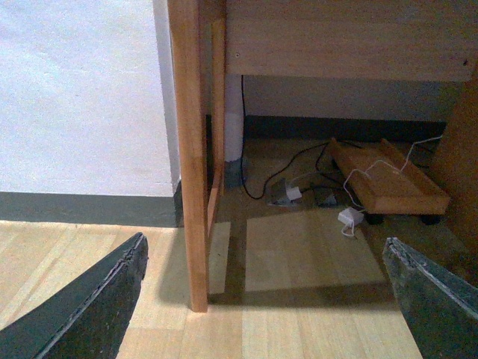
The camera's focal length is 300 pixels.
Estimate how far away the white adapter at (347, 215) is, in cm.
90.0
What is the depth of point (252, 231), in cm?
88.4
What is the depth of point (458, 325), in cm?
7.1
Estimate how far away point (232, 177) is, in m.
1.018
